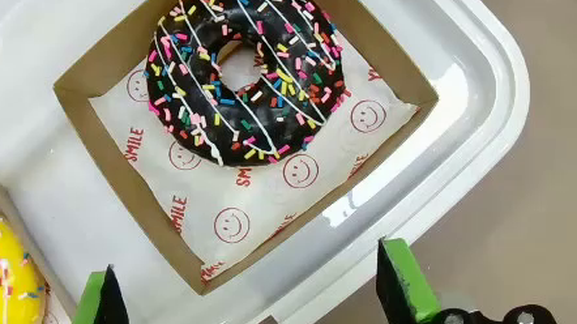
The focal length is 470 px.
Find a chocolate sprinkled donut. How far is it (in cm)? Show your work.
Position in the image: (253, 126)
Opposite edges: (175, 137), (315, 3)
Size in the image = sqrt((315 - 175)^2 + (137 - 3)^2) = 194 px
True size ≈ 8.9 cm
Depth = focal length * true size / size in the image = 470 * 8.9 / 194 = 21.6 cm
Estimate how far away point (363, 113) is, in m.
0.230
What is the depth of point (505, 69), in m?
0.207
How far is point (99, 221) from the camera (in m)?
0.251
